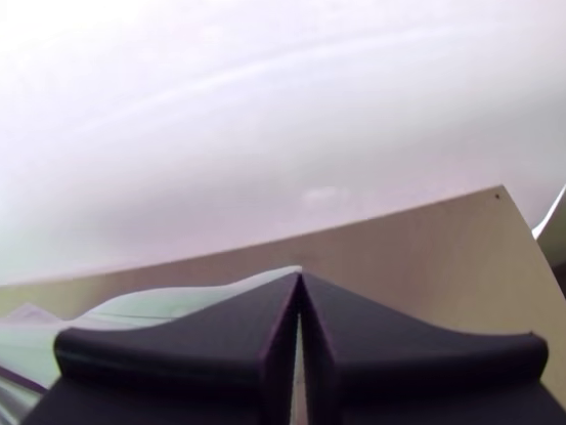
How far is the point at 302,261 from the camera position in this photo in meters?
0.466

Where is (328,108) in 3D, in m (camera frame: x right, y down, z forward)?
(0.050, -0.116, 0.378)

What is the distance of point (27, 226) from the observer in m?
0.452

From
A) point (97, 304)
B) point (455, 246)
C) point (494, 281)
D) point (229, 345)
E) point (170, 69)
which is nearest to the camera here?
point (229, 345)

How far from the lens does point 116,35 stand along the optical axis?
28.0cm

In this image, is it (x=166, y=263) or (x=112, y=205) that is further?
(x=166, y=263)

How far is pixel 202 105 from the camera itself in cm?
35.6

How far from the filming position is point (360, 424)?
0.036 metres

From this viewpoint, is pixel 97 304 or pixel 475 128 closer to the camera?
pixel 475 128

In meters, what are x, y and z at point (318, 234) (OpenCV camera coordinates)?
(0.049, 0.030, 0.487)

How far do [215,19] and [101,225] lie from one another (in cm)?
34.1

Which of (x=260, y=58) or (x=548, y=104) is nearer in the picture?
(x=260, y=58)

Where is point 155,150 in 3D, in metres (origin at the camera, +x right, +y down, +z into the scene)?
(-0.151, -0.072, 0.390)

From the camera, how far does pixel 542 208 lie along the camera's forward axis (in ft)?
2.116

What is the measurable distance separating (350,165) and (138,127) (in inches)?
10.42

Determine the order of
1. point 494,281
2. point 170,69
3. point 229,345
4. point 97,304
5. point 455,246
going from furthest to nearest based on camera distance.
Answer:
point 97,304
point 455,246
point 494,281
point 170,69
point 229,345

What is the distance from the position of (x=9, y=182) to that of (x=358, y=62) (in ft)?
1.581

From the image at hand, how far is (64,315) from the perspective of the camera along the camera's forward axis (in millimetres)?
491

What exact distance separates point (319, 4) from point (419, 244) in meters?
0.316

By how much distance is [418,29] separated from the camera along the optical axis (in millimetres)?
312

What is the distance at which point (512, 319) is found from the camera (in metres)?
0.340

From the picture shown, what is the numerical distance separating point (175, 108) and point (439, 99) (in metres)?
0.310

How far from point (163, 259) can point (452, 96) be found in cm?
47.5
